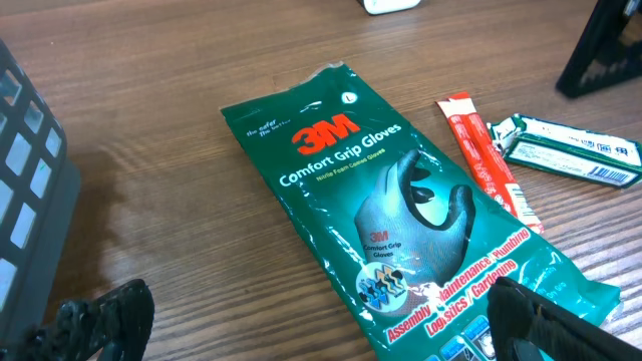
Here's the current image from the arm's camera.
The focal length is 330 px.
Prompt: At what distance from the camera does the packet near [413, 241] appear in inches? Number only.
Response: 8.5

Prompt: what sideways move puts the gripper in line with the packet near [413, 241] in inches?
Response: right by 2.4

